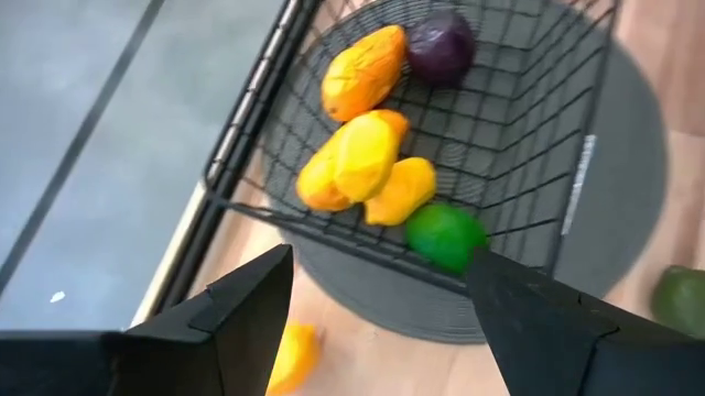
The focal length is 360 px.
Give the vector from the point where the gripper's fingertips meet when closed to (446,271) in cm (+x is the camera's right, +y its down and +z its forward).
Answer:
(6.3, 3.7, 17.6)

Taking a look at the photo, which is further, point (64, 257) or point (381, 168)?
point (64, 257)

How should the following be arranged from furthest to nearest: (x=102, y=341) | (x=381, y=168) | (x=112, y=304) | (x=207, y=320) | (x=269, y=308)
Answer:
(x=112, y=304)
(x=381, y=168)
(x=269, y=308)
(x=207, y=320)
(x=102, y=341)

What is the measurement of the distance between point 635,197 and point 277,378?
1.099 feet

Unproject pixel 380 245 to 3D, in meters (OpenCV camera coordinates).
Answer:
(0.023, 0.041, 0.329)

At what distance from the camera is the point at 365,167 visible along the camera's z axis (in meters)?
0.257

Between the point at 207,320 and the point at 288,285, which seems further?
the point at 288,285

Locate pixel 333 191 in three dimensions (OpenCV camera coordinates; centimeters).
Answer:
(-1.8, -0.8, 30.3)

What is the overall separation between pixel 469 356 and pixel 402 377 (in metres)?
0.058

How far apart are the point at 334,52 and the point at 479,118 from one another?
0.563 feet

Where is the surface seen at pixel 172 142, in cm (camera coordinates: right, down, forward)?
(-73.1, -23.7, 142.0)

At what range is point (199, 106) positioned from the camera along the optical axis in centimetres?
144.2

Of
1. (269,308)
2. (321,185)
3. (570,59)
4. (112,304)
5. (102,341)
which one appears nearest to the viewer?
(102,341)

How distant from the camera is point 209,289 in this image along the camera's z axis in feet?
0.242

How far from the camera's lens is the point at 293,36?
39.8 centimetres

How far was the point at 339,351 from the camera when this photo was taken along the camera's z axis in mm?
312

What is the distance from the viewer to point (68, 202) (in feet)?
4.707

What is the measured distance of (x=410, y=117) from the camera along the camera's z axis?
1.175 ft

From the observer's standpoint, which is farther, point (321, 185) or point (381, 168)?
point (321, 185)

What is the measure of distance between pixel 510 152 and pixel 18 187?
77.35 inches

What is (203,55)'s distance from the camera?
4.955 feet

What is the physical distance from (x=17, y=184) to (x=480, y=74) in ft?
6.382

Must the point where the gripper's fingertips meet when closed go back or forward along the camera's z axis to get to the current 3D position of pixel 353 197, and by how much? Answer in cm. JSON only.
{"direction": "forward", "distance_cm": 15.8}

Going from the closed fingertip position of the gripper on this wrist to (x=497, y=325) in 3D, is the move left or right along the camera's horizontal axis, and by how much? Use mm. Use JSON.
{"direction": "right", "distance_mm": 26}

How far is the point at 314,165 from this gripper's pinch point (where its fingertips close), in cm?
21.0

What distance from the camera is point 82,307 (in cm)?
129.6

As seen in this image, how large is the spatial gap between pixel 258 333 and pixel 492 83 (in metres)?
0.350
